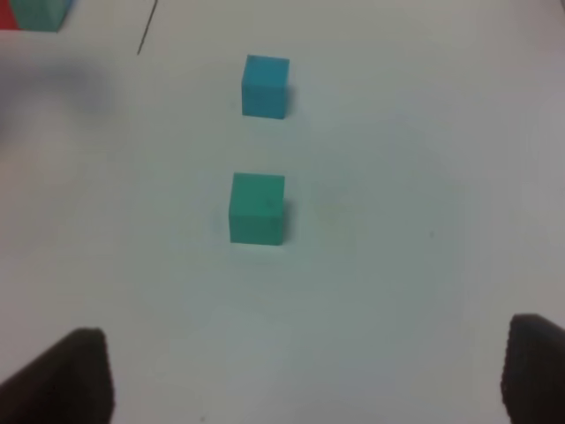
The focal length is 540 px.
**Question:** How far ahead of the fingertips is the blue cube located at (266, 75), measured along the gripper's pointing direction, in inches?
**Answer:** 15.7 in

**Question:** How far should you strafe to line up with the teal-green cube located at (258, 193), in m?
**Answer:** 0.014 m to the left

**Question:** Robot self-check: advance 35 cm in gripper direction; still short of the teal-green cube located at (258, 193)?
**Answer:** no

